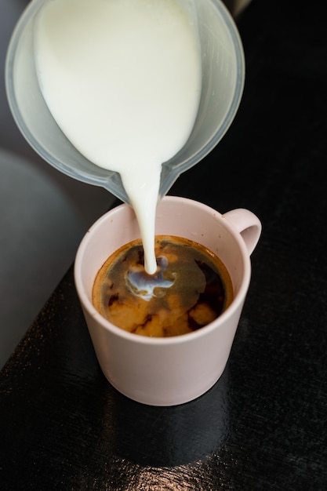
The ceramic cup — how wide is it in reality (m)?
0.083

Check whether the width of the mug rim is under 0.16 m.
yes

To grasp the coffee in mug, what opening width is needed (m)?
0.073

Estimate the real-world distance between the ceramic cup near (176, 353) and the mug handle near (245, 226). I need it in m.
0.080

